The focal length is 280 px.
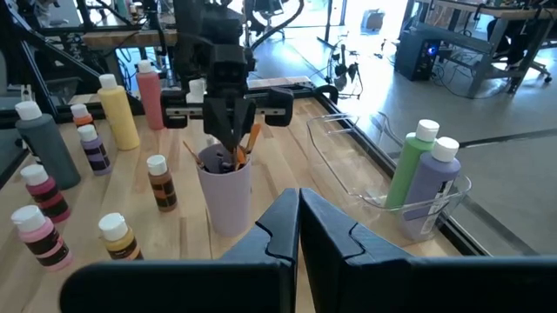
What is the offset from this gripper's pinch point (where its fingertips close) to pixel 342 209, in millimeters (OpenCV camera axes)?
(105, 74, 381)

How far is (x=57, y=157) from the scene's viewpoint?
0.483m

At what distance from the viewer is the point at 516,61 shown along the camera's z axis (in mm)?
2920

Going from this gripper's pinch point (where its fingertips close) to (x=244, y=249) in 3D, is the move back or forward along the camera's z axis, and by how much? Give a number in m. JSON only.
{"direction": "back", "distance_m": 0.048}

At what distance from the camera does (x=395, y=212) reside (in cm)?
42.9

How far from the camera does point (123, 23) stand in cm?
166.1

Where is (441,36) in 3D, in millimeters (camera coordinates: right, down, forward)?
(1746, -1265, 2945)

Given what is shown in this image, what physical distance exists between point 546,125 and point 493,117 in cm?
39.3

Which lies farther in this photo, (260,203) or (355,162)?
(355,162)

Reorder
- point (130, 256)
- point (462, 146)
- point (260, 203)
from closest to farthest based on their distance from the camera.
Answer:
point (130, 256), point (260, 203), point (462, 146)

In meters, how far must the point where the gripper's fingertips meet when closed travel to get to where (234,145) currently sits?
0.258

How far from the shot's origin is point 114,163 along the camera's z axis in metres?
0.586

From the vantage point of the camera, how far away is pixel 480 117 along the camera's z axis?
8.357 ft

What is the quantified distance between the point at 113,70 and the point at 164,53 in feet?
1.060

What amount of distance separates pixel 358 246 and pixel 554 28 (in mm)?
4180

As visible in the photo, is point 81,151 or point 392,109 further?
point 392,109

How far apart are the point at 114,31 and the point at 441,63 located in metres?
3.241

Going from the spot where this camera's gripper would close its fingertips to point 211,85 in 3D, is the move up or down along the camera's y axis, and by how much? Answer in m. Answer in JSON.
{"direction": "up", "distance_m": 0.117}

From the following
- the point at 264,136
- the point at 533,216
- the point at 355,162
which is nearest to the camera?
the point at 355,162

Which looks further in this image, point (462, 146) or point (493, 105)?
point (493, 105)

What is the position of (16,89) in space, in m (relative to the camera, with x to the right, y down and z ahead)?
(-0.636, -0.163, 0.682)

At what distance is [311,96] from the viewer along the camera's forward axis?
879 millimetres

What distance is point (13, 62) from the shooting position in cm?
61.4

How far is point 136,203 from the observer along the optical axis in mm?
493

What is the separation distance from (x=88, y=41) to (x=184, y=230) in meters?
1.530

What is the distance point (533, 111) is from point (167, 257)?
3489 millimetres

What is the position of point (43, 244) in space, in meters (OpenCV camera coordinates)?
(-0.295, 0.113, 0.354)
